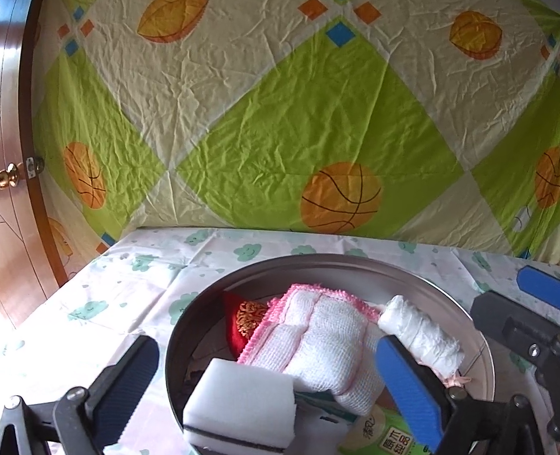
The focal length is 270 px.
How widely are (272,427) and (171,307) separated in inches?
9.62

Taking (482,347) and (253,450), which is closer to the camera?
(253,450)

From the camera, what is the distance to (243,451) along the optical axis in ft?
0.31

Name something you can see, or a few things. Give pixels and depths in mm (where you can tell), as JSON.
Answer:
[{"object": "red embroidered pouch", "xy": [243, 319], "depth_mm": 218}, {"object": "rolled white bandage", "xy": [424, 334], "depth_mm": 165}, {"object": "round metal tray", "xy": [484, 355]}, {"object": "green tissue pack", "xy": [385, 450], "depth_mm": 114}, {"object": "white sponge", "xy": [239, 411], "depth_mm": 104}]

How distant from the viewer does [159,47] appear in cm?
36.0

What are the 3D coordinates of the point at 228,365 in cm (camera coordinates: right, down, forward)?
(-3.0, 7.9, 13.5)

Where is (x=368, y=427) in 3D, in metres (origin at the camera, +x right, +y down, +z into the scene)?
(0.063, 0.132, 0.133)

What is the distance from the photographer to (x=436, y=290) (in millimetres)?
235

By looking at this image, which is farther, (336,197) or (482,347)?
(336,197)

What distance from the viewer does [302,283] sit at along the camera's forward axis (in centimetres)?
30.6

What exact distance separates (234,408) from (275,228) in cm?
40.6

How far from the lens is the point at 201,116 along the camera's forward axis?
41.2cm

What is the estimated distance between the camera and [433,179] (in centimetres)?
41.9

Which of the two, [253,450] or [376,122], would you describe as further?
[376,122]

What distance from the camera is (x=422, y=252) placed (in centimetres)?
45.2

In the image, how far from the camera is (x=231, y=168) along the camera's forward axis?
1.473 feet

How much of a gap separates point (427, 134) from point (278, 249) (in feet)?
1.10

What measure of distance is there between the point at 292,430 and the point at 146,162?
1.630ft
